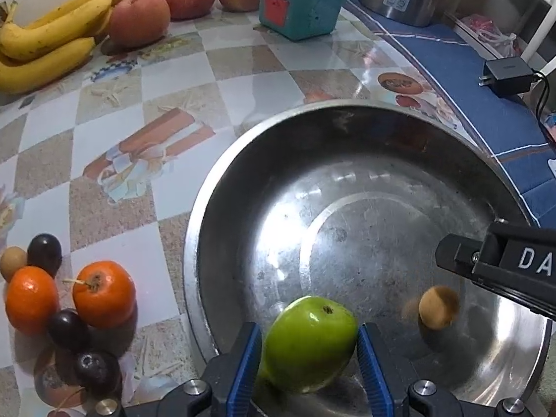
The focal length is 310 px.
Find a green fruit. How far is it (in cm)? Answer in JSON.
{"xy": [308, 342], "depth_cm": 10.9}
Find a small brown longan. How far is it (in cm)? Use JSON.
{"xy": [438, 309], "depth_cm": 15.9}
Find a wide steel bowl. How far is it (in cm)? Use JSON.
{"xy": [201, 248], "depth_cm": 14.0}
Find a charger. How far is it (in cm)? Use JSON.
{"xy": [509, 75], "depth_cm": 28.5}
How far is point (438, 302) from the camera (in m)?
0.16
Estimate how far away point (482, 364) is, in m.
0.17
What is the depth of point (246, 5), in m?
0.29
